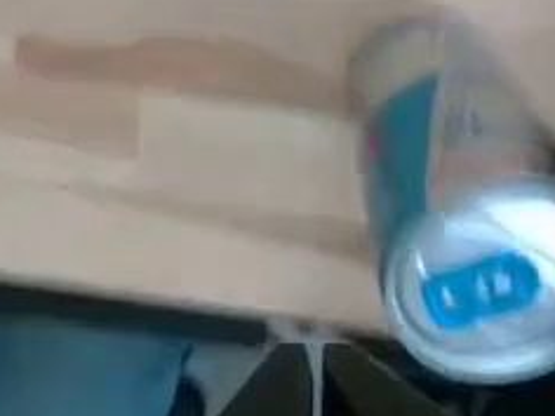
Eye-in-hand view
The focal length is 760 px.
Input: what depth is the point at (238, 407) at
[A] 16.9 centimetres
[B] 8.1 centimetres
[C] 11.7 centimetres
[D] 5.6 centimetres
Output: [B] 8.1 centimetres
Input: Check the photo: how much farther is the point at (372, 339) than the slim silver-and-blue can at pixel (480, 236)?
[A] 38.6 centimetres
[B] 8.7 centimetres
[C] 18.3 centimetres
Output: [C] 18.3 centimetres
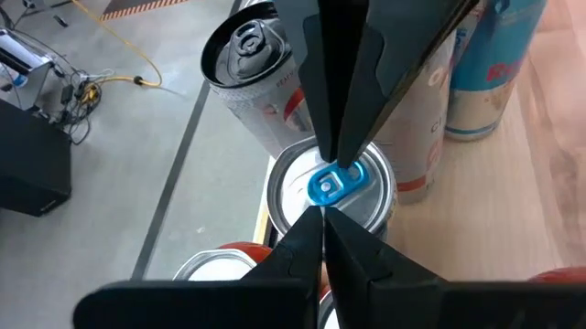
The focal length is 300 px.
Input: what depth is the taller pale can at pixel (248, 64) at
[A] 13.6 centimetres
[B] 37.2 centimetres
[C] 22.5 centimetres
Output: [A] 13.6 centimetres
Input: Check the photo: how much farther is the point at (123, 174) than the point at (193, 314)?
[A] 320.4 centimetres
[B] 171.0 centimetres
Output: [B] 171.0 centimetres
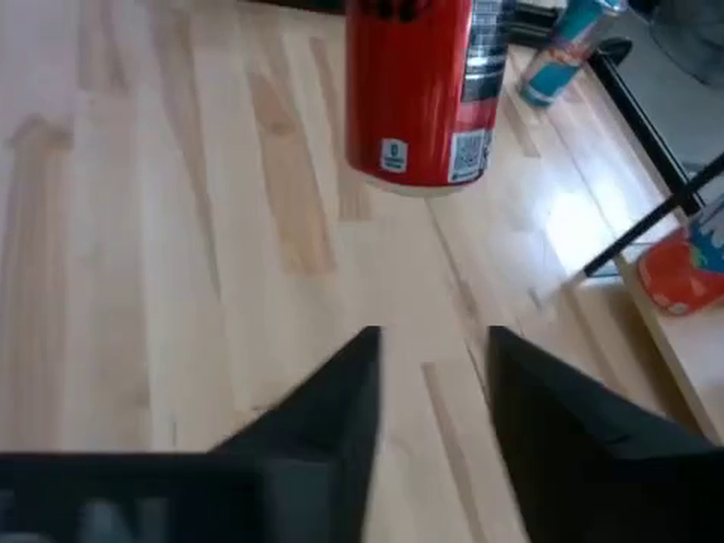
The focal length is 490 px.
Input: what depth is the held can at pixel (415, 91) at
[A] 8.8 centimetres
[B] 36.6 centimetres
[C] 4.3 centimetres
[D] 18.0 centimetres
Output: [D] 18.0 centimetres
Input: Check the photo: how much farther is the point at (718, 150) than the point at (59, 394)?
[A] 214.5 centimetres
[B] 127.3 centimetres
Output: [A] 214.5 centimetres
